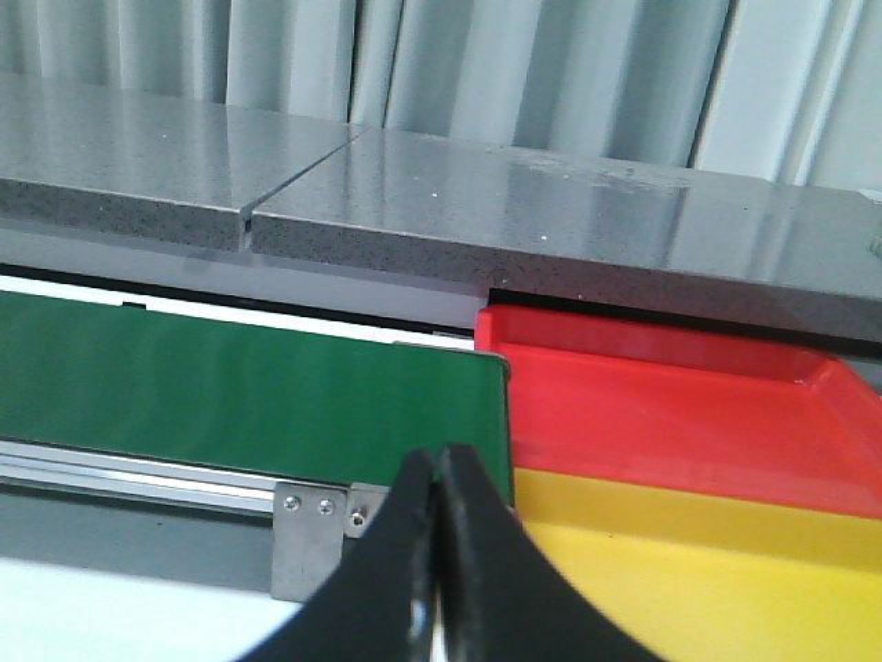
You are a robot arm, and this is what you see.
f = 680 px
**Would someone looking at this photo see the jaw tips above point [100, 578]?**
yes

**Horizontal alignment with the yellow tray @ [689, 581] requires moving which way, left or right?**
right

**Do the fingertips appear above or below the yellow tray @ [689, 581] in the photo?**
above

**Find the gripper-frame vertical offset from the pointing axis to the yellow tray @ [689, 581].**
down 19.5 centimeters

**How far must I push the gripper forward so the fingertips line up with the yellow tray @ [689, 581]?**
roughly 20.1 centimeters

